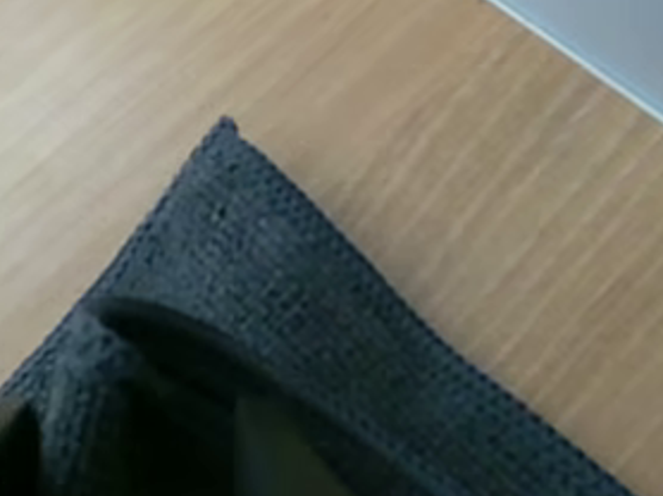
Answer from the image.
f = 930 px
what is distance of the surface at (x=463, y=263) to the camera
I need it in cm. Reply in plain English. The camera sees the surface at (x=463, y=263) at a depth of 16.0 centimetres.
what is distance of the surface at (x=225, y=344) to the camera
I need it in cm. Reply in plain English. The camera sees the surface at (x=225, y=344) at a depth of 14.1 centimetres.
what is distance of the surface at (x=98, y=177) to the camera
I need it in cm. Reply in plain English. The camera sees the surface at (x=98, y=177) at a depth of 18.4 centimetres.
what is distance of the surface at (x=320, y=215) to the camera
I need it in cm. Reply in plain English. The camera sees the surface at (x=320, y=215) at a depth of 15.5 centimetres.
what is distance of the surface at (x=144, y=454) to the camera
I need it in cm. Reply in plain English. The camera sees the surface at (x=144, y=454) at a depth of 13.0 centimetres.
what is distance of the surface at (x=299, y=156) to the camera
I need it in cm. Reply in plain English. The camera sees the surface at (x=299, y=156) at a depth of 17.5 centimetres.
